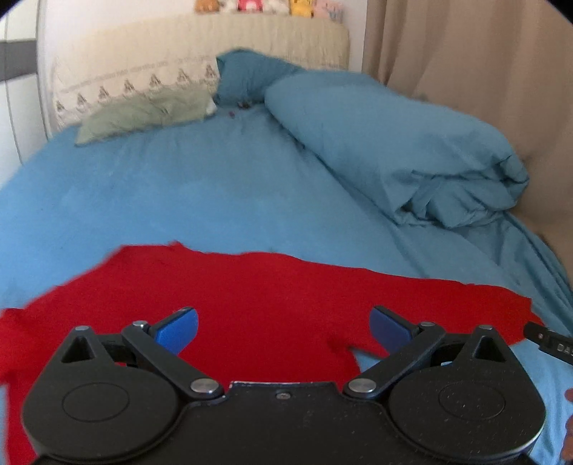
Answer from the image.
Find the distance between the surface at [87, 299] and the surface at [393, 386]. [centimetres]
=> 38.9 cm
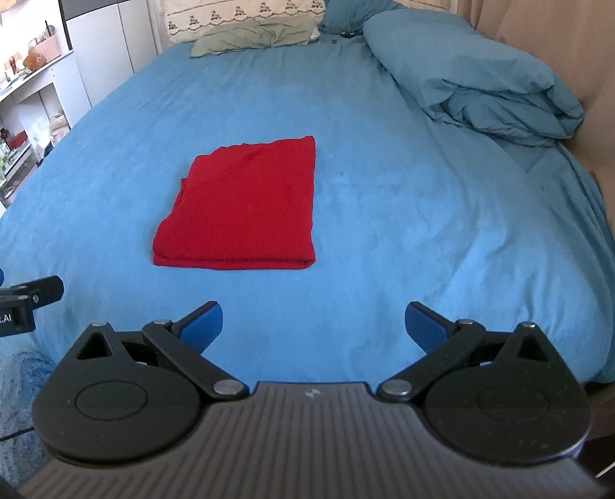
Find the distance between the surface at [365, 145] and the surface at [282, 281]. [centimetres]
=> 34.4 cm
